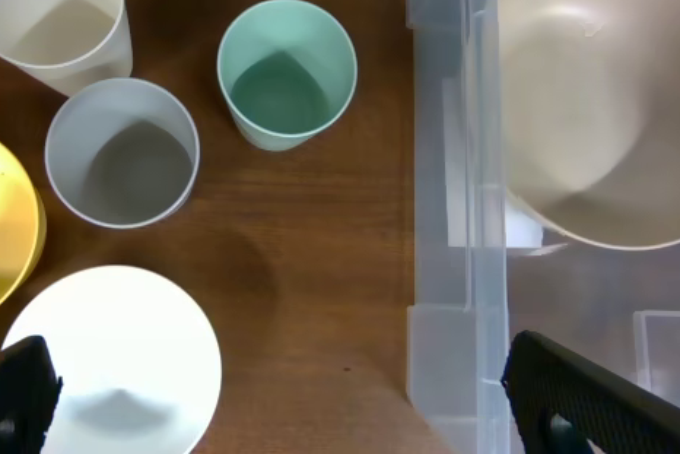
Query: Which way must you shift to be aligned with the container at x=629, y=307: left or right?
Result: Right
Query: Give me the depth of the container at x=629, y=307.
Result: ~34.5 centimetres
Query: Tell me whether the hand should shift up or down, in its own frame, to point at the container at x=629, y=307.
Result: Down
